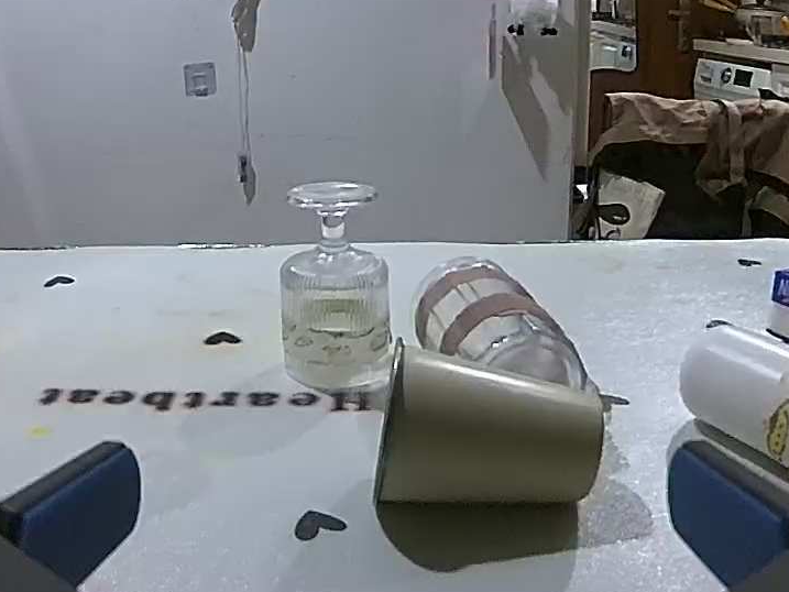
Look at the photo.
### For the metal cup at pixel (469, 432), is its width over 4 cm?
Yes.

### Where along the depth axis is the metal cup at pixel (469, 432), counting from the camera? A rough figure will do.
It's about 36 cm away.

